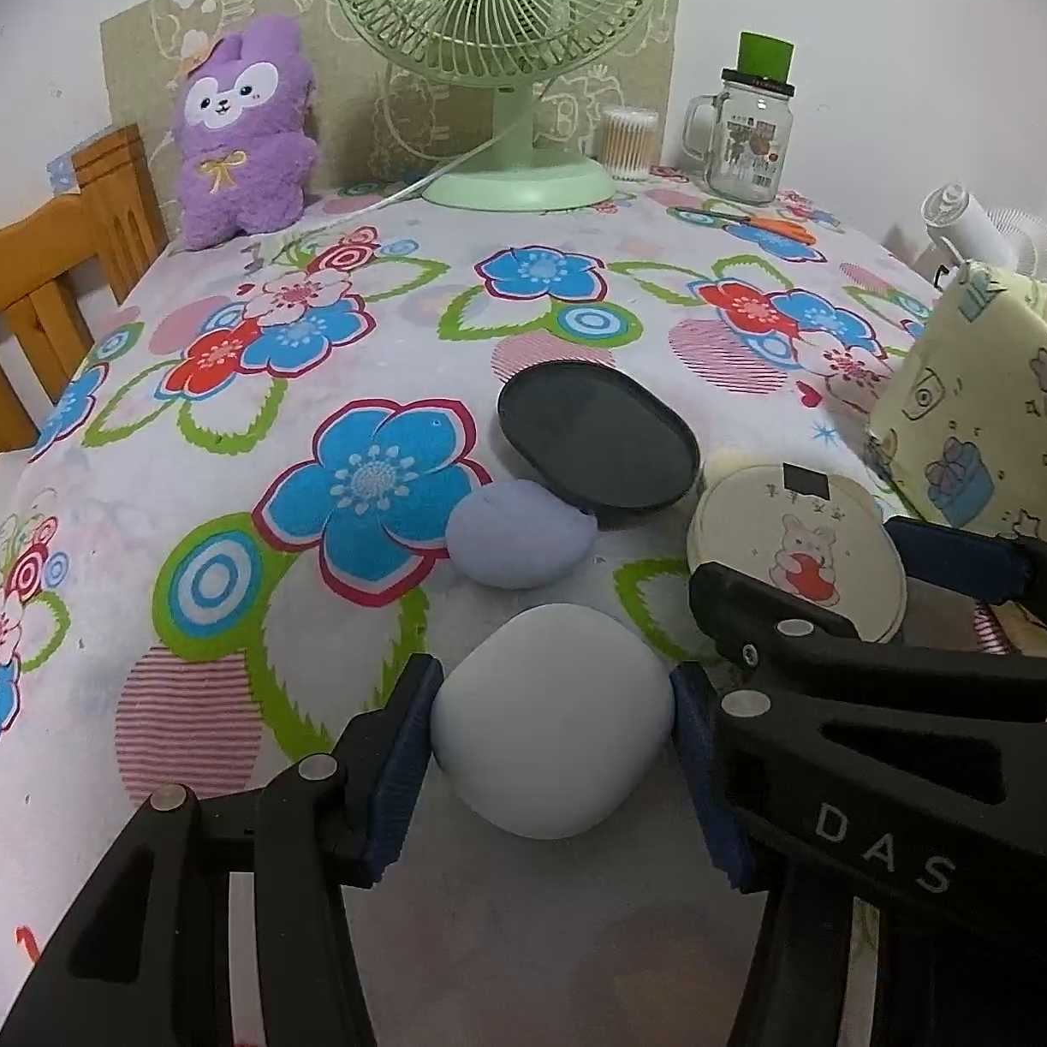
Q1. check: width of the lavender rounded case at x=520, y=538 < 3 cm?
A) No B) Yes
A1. A

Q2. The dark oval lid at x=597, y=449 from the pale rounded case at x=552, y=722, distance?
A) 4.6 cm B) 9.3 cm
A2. B

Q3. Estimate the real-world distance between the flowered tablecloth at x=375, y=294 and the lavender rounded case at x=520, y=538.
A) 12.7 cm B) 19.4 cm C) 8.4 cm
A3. B

